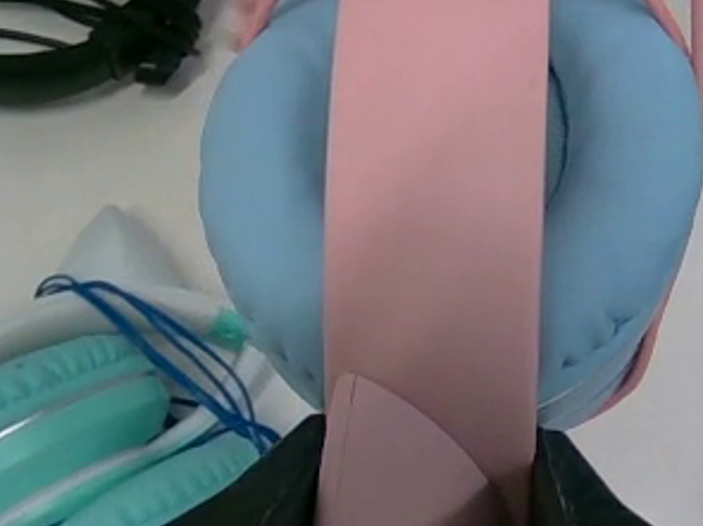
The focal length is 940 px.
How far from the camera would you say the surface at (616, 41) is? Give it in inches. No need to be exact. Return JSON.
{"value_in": 6}
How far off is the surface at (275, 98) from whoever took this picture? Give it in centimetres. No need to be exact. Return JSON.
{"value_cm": 14}
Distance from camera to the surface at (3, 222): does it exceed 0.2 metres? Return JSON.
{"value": true}
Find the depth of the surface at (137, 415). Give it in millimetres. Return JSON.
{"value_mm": 300}
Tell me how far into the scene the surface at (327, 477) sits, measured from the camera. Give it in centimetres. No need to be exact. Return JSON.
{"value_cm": 12}
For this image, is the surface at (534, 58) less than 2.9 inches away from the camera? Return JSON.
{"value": false}
